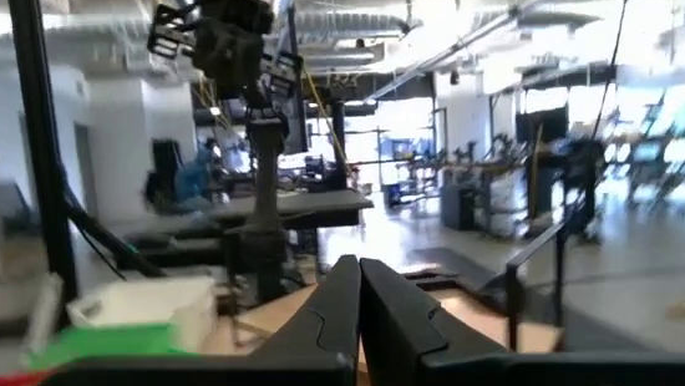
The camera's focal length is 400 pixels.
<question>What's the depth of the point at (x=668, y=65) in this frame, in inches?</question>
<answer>175.7 inches</answer>
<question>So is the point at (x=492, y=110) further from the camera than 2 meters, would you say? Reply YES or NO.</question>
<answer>YES</answer>
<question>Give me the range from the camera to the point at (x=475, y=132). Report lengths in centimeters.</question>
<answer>546.4 centimeters</answer>
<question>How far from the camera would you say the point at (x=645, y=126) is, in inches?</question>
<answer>181.4 inches</answer>
